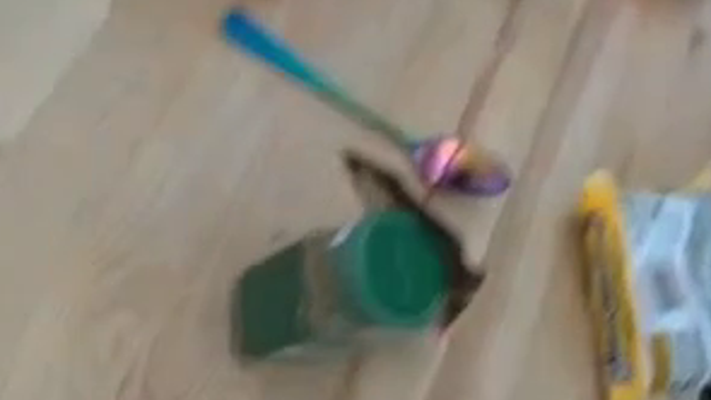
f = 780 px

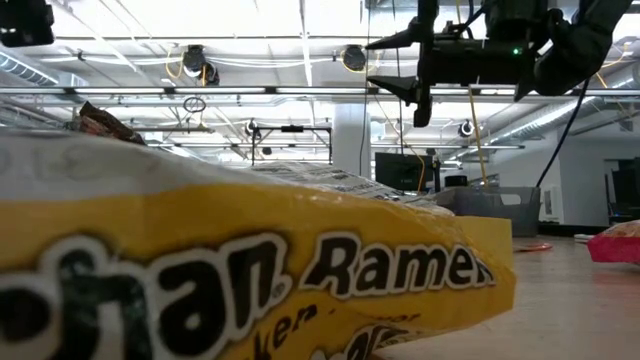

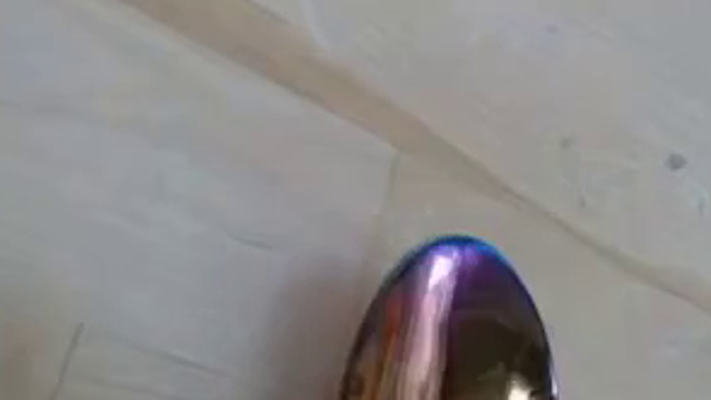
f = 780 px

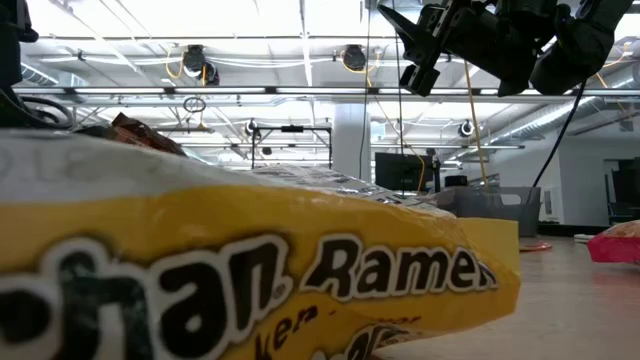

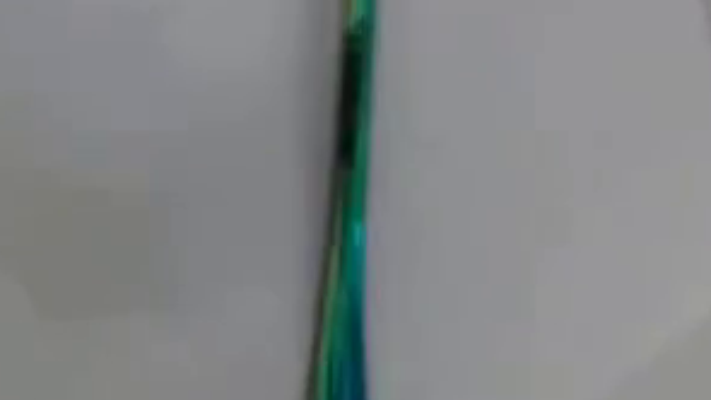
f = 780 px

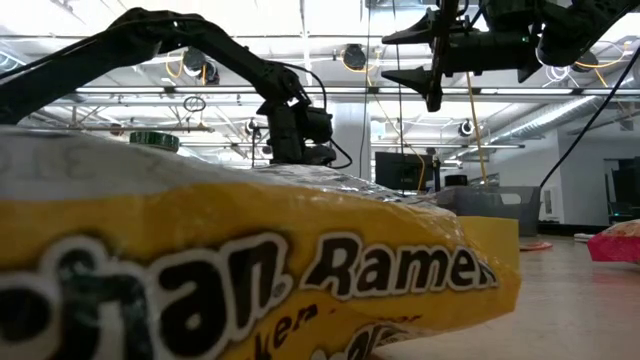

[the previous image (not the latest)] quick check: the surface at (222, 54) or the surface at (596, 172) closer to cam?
the surface at (222, 54)
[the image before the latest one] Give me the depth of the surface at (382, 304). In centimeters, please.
approximately 14.3 centimeters
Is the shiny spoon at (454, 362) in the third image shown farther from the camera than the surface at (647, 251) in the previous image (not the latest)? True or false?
false
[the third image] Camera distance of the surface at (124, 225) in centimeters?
approximately 11.2 centimeters
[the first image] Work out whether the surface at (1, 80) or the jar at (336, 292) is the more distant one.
the surface at (1, 80)
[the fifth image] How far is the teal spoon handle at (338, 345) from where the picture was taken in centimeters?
approximately 14.1 centimeters
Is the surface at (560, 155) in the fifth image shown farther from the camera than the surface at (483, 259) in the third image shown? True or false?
true
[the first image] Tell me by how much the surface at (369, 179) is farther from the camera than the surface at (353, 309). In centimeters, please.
approximately 14.3 centimeters
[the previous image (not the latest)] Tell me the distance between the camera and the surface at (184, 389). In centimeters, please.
approximately 13.4 centimeters
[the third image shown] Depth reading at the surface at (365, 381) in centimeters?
approximately 11.2 centimeters
